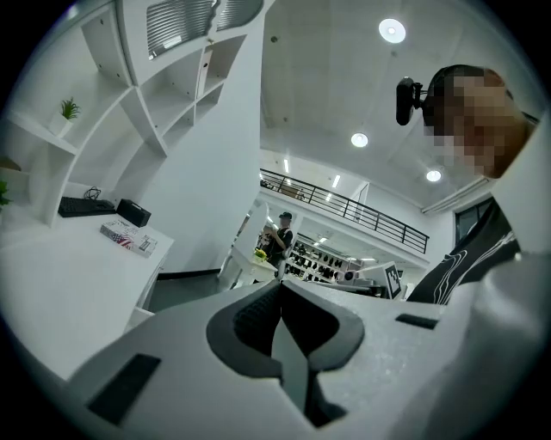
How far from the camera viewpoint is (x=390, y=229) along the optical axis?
3.920 metres

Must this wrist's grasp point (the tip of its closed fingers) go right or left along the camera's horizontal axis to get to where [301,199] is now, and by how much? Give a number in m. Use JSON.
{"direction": "right", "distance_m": 0.899}

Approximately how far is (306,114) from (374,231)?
192.96 inches

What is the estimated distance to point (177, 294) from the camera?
1200 millimetres

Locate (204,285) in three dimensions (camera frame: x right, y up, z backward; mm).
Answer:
(-1136, -1056, -1744)

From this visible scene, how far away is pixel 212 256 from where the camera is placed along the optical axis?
210.8cm

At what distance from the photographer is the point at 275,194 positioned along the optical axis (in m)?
4.712

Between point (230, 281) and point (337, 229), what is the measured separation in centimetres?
353.5

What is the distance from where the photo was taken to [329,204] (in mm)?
4547

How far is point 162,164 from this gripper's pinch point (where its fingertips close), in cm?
115.7

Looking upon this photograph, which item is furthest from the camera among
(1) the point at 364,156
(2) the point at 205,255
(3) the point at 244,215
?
(1) the point at 364,156

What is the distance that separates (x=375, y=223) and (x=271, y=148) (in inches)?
218.97

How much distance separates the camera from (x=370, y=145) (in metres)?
3.835

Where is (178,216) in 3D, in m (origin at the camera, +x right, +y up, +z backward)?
(-0.996, 0.015, -1.131)

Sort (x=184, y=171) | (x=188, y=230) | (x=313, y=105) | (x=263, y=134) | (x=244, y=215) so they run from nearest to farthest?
(x=184, y=171)
(x=188, y=230)
(x=244, y=215)
(x=313, y=105)
(x=263, y=134)

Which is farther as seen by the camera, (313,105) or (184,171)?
(313,105)

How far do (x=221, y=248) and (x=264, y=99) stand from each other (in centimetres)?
565.7

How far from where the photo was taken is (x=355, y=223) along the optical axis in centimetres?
399.4

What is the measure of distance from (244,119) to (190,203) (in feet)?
3.950

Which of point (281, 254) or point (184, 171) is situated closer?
point (184, 171)

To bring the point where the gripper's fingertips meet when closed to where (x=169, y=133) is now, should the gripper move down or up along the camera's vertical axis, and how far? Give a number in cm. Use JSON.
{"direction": "up", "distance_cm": 67.2}

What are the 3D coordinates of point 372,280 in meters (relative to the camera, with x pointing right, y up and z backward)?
(0.151, -0.099, -0.167)

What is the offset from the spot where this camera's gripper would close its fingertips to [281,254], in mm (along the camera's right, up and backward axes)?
(69, -538, -1948)

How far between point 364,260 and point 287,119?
6.976 metres

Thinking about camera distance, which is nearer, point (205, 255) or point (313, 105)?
point (205, 255)

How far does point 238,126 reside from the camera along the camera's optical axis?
4.407 feet

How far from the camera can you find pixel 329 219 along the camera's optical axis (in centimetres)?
424.5
